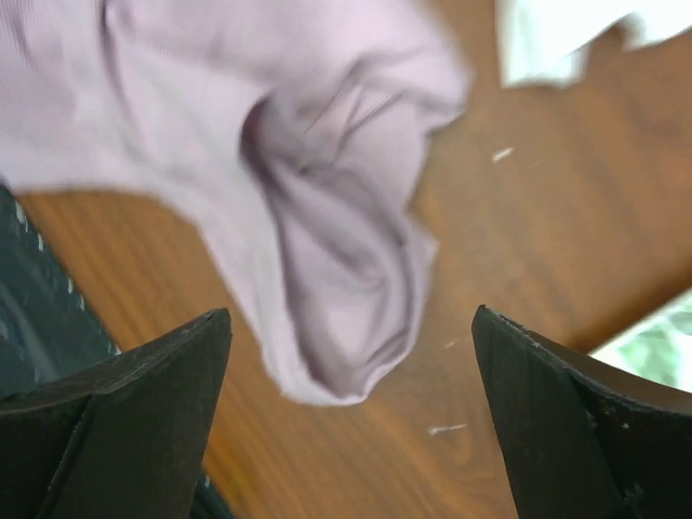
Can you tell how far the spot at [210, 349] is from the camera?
12.9 cm

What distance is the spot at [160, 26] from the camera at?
19.6 cm

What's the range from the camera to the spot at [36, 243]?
28.4 cm

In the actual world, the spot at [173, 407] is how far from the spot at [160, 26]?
18.0 cm

